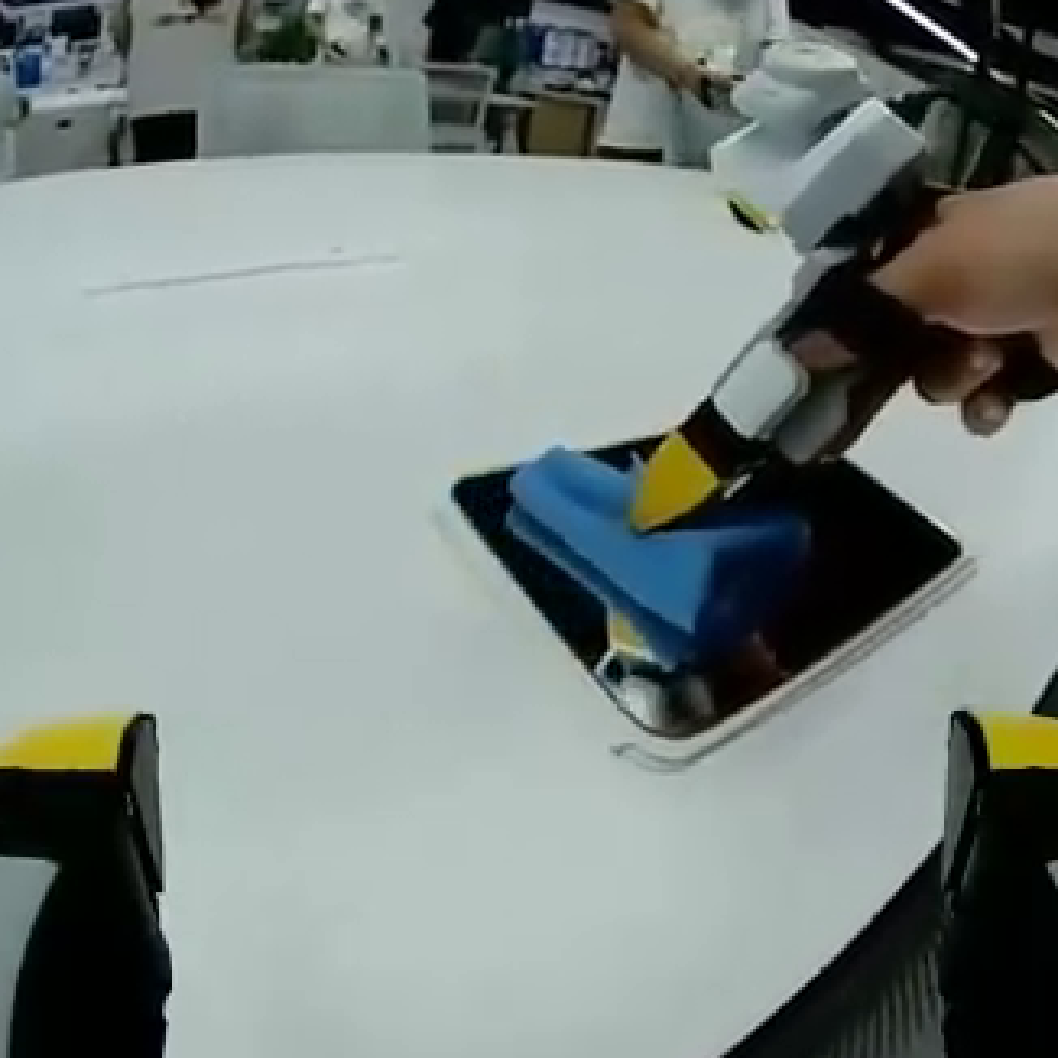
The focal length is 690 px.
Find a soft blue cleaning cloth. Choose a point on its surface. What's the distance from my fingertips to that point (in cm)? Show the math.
Where the fingertips would meet: at (528, 716), depth: about 12.4 cm
Soft blue cleaning cloth: at (696, 589), depth: about 24.5 cm
Ahead = object depth - fingertip depth = 24.5 - 12.4 = 12.1 cm
Right of the fingertips: about 5.9 cm
Down from the fingertips: about 0.0 cm
Distance = sqrt(ahead^2 + right^2 + down^2) = sqrt(12.1^2 + 5.9^2 + 0.0^2) = 13.5 cm
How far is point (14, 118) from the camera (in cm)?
160.7
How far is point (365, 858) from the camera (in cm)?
17.2
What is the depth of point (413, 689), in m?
0.23
